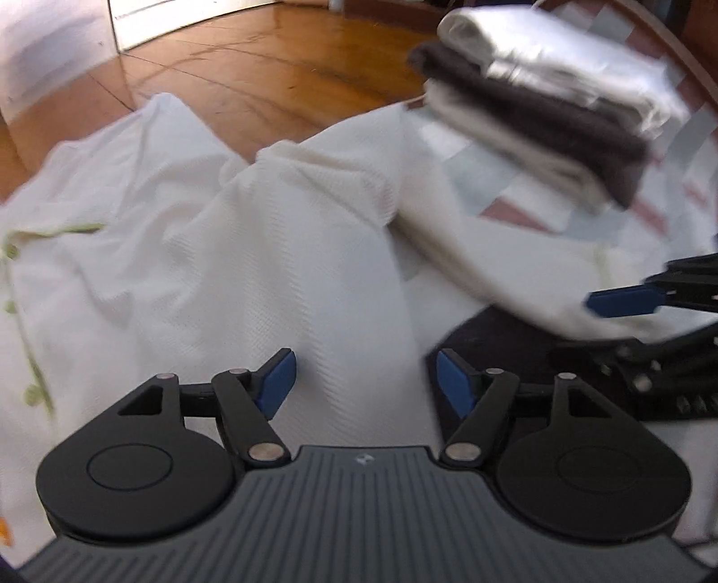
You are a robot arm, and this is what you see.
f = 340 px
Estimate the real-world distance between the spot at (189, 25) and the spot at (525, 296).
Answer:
1336 mm
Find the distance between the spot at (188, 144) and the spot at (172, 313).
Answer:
238 mm
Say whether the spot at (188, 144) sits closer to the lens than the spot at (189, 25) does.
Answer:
yes
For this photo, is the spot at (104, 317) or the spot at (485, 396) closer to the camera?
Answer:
the spot at (485, 396)
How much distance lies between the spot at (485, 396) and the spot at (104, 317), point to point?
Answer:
253 mm
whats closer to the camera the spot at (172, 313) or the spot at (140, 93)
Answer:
the spot at (172, 313)
